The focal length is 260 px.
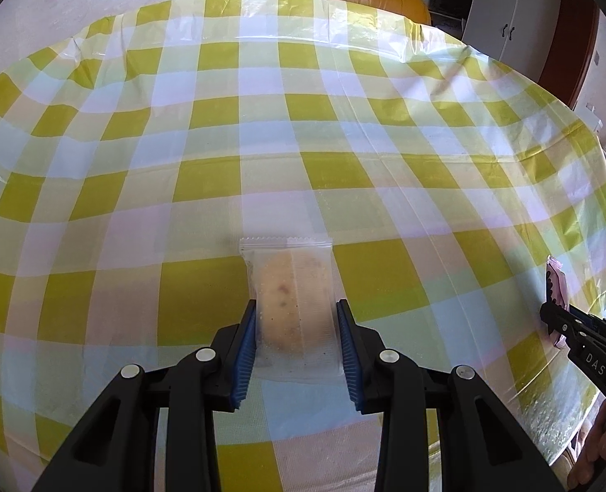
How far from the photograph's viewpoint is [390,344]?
0.135 metres

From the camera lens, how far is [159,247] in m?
0.156

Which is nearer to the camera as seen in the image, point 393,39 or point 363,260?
point 363,260

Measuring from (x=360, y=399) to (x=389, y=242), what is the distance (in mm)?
133

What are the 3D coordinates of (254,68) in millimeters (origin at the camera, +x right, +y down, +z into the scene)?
(-64, -238, 277)

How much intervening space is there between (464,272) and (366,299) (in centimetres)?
9.0

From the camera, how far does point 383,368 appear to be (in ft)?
0.228

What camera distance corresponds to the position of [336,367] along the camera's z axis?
9.5 centimetres

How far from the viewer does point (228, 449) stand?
9.3 cm

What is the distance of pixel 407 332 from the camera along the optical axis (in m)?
0.140

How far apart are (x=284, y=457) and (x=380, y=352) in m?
0.079

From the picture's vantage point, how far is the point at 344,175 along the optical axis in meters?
0.219

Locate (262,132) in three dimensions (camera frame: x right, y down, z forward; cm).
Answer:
(-4.1, -11.7, 24.2)

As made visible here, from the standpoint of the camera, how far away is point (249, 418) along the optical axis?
0.342ft

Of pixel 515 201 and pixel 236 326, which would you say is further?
pixel 515 201

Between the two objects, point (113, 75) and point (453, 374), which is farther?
point (113, 75)

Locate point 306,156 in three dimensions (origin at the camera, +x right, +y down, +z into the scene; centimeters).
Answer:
(0.4, -8.4, 22.9)

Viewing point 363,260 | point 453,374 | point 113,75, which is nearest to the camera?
point 453,374

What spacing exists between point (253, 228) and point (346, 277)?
7.0cm

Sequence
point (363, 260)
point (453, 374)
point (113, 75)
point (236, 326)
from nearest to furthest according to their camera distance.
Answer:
point (453, 374) → point (236, 326) → point (363, 260) → point (113, 75)

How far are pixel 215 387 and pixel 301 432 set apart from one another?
70 mm

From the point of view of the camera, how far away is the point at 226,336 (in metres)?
0.086

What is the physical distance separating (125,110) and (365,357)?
355 mm
